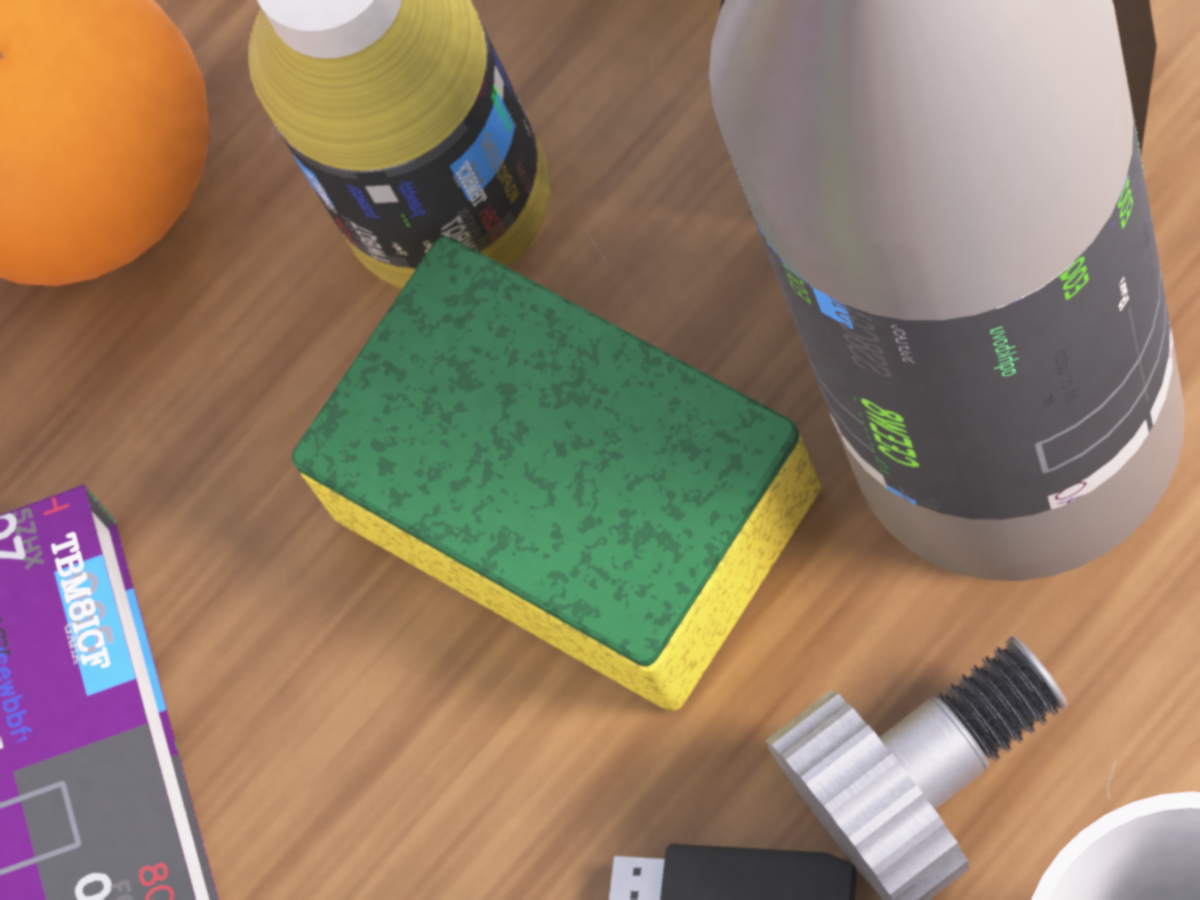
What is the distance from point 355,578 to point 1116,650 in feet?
0.575

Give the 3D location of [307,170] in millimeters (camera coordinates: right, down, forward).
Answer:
(-66, -63, 931)

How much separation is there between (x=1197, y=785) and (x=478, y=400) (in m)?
0.179

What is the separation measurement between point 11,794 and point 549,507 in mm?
137

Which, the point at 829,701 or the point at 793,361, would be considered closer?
the point at 829,701

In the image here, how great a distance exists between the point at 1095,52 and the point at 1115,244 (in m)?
0.058

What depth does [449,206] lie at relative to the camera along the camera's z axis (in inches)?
36.92

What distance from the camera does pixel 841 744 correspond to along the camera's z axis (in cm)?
86.9

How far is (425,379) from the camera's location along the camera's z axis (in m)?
0.927

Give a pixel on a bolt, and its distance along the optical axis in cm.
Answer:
(911, 768), 87.8 cm

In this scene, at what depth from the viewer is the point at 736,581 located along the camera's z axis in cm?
91.8

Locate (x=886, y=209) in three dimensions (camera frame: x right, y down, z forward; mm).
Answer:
(52, -43, 749)

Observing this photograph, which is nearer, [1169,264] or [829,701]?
[829,701]

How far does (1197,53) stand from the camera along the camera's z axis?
962 mm

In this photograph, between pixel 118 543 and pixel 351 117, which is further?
pixel 118 543

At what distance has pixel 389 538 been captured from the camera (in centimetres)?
93.8

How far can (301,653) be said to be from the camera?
3.121 ft

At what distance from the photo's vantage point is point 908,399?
2.718 feet
